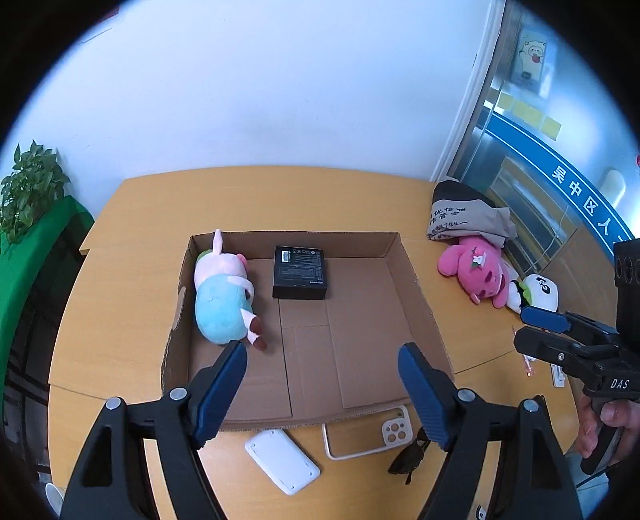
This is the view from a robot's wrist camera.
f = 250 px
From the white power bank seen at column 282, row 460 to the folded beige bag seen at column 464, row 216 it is 70.5 cm.
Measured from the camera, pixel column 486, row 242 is 56.3 cm away.
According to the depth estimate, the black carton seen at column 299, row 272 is 45.2 cm from the camera.
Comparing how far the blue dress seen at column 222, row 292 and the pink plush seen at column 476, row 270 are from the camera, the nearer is the blue dress.
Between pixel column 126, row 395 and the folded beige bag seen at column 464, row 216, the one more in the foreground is pixel column 126, row 395.
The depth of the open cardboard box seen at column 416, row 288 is 44.7 cm.
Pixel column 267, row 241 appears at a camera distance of 47.5 cm.
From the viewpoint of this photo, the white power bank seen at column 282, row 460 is 27.1 cm away.
